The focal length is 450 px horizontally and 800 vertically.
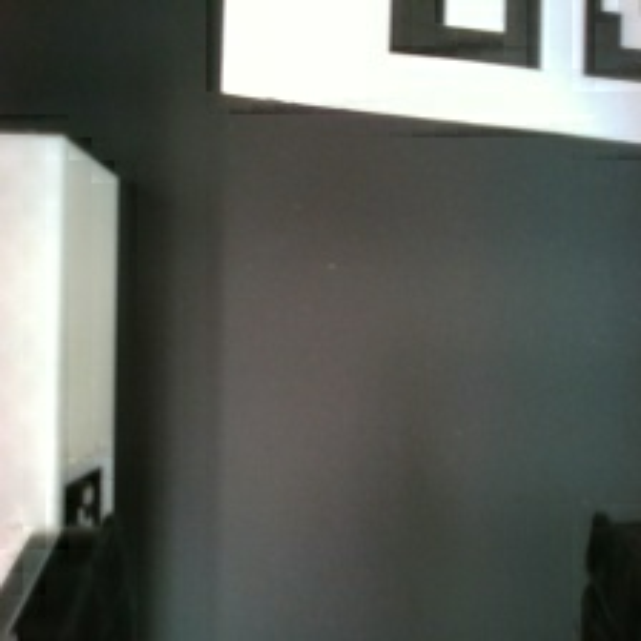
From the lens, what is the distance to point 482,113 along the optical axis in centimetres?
14.5

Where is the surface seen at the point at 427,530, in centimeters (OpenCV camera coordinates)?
(3.2, 3.8, 14.2)

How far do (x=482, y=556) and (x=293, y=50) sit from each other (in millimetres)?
109

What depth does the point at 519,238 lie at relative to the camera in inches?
5.67

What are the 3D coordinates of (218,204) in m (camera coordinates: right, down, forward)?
(-0.034, -0.020, 0.146)

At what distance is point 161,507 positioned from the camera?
0.144m

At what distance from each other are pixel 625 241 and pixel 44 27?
191 mm

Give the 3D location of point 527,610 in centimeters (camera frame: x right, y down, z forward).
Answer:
(6.3, 5.2, 14.1)

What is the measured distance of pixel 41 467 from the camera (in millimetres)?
117

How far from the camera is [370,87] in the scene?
0.479ft

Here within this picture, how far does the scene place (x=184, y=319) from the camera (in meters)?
0.146

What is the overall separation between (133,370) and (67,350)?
0.026 meters

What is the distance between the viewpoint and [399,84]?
146mm

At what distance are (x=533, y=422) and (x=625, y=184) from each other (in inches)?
2.03

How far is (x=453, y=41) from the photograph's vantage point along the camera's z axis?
5.74 inches

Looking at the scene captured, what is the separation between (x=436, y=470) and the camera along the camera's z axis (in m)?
0.143

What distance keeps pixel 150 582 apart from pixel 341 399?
6.9cm

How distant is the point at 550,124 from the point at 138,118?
13.2 centimetres
